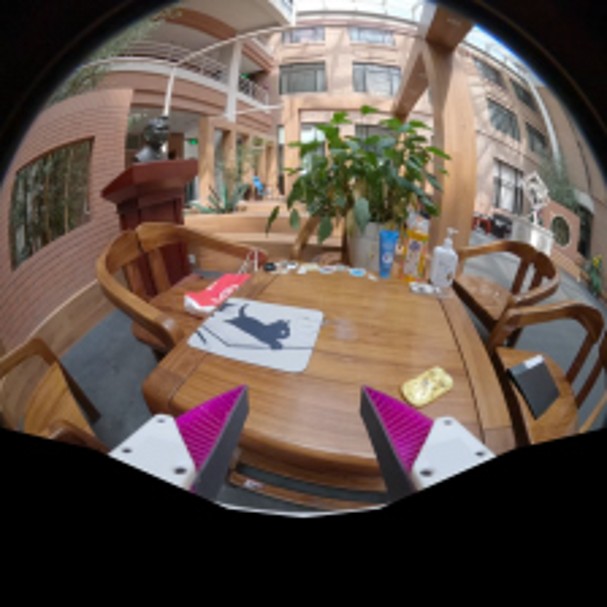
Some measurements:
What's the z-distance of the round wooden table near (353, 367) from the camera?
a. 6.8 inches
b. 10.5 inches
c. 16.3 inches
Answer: c
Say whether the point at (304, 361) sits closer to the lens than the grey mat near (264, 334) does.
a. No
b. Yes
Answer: b
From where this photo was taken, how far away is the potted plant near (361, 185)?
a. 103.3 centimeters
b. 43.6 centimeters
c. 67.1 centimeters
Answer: a
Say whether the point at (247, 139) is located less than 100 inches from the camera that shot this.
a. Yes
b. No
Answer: b
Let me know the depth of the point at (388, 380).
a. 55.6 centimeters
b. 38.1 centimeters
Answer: b
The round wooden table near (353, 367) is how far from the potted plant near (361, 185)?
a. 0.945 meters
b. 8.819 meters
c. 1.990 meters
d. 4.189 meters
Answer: a
